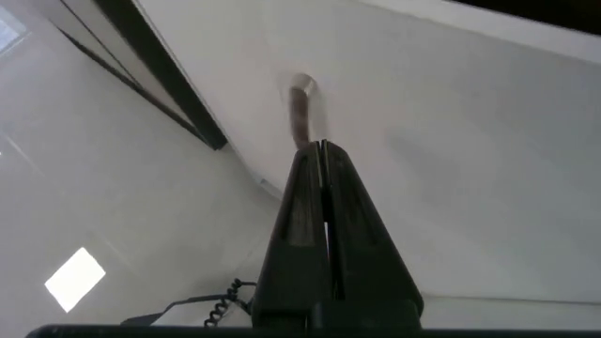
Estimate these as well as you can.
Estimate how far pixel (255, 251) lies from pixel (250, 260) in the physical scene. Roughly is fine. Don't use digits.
Three centimetres

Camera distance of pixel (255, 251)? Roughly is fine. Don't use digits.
Eighty-six centimetres

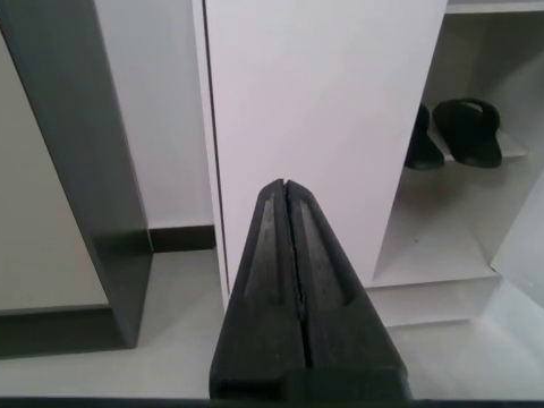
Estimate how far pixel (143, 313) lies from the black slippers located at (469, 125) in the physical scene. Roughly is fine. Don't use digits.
Sixty-eight centimetres

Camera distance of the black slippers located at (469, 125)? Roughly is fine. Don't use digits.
Sixty-one centimetres

